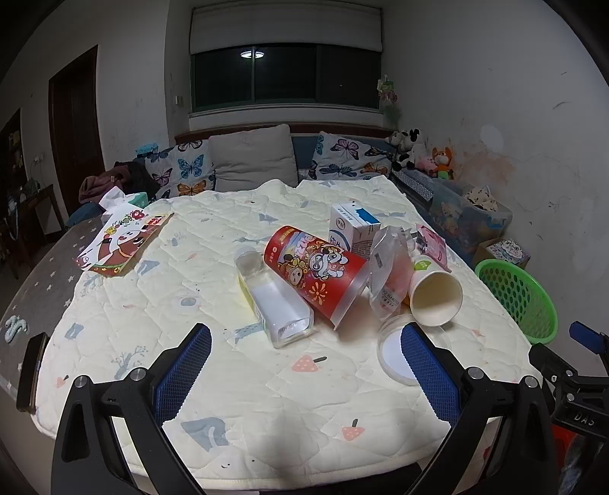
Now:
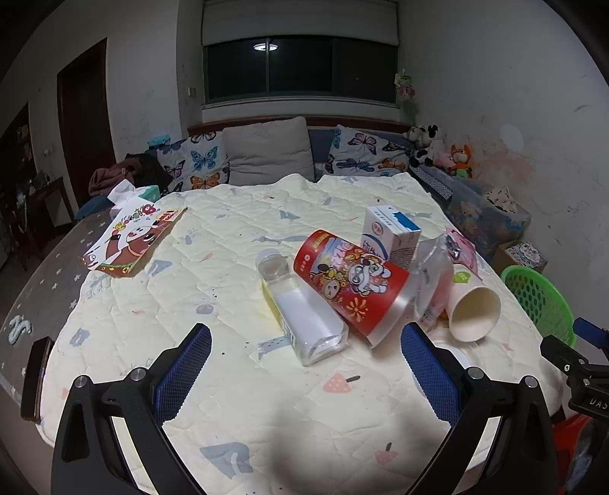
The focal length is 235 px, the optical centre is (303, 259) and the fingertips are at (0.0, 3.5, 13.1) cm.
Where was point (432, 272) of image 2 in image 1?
[385, 257]
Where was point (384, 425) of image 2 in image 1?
[350, 403]
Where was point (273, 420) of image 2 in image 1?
[247, 397]
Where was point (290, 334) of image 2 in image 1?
[263, 321]
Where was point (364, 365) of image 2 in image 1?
[331, 348]
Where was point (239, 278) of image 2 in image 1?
[220, 275]
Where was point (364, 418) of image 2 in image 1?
[330, 395]
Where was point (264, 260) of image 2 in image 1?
[241, 256]
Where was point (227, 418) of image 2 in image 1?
[206, 395]
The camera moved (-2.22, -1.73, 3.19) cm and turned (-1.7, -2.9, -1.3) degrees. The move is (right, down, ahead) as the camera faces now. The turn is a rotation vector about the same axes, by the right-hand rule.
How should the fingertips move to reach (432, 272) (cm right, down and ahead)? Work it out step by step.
Match in image 1: (385, 257)
Lens distortion: too large to triangulate
Depth ≈ 18.0 cm
Right of the camera ≈ 11.1 cm
Down from the camera ≈ 1.1 cm
Offset = (right, down, depth) - fingertips = (11.1, 1.1, 18.0) - (0.0, 3.5, 13.1) = (11.1, -2.4, 4.9) cm
Between the fingers? no
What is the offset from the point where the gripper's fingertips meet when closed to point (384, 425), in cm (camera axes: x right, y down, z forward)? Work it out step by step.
Match in image 1: (350, 403)
Lens distortion: too large to triangulate
Depth ≈ 17.1 cm
Right of the camera ≈ 7.7 cm
Down from the camera ≈ 15.7 cm
Offset = (right, down, depth) - fingertips = (7.7, 15.7, 17.1) - (0.0, 3.5, 13.1) = (7.7, 12.2, 4.0) cm
Between the fingers? no
